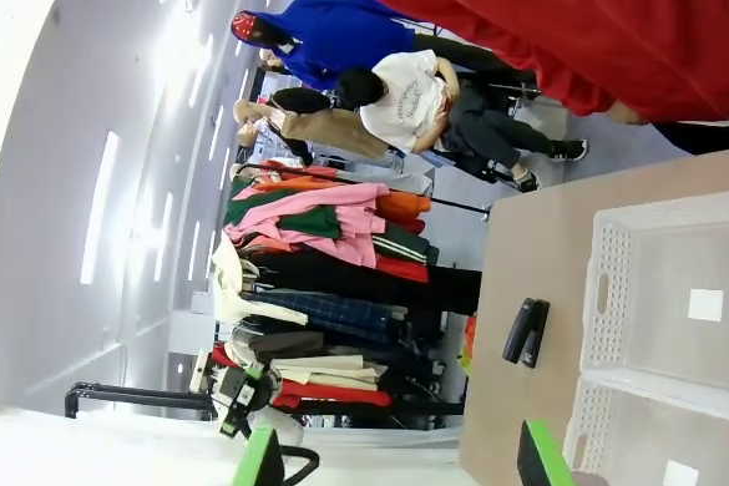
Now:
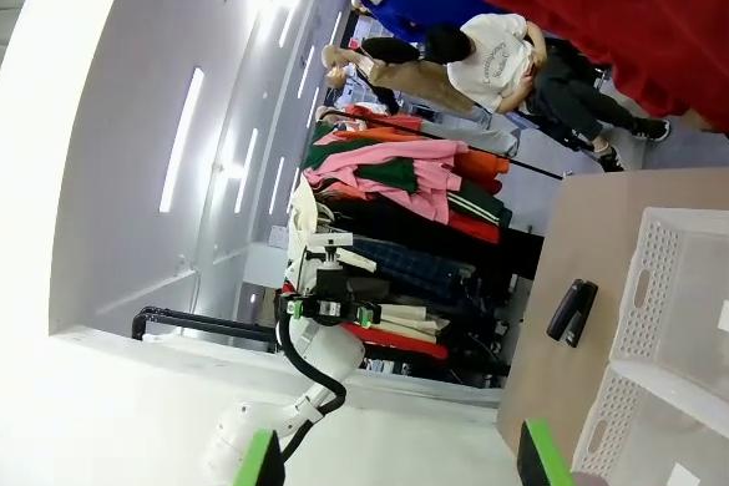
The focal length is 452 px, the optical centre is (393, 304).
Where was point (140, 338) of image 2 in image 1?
[73, 416]
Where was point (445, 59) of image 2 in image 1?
[358, 102]
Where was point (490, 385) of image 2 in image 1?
[434, 426]
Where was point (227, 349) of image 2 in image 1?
[162, 421]
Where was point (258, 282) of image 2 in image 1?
[184, 351]
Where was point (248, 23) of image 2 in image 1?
[159, 83]
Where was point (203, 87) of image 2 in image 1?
[118, 152]
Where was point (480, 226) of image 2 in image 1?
[408, 266]
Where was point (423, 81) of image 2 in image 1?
[335, 129]
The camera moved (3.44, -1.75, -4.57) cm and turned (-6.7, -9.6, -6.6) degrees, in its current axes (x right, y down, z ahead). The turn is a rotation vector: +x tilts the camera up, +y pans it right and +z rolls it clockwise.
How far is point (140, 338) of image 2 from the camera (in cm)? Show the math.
Same point in image 1: (73, 416)
Lens distortion: too large to triangulate
Estimated depth ≈ 194.7 cm
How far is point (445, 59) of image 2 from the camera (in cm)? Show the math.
Same point in image 1: (358, 102)
Lens distortion: too large to triangulate
Estimated depth ≈ 172.4 cm
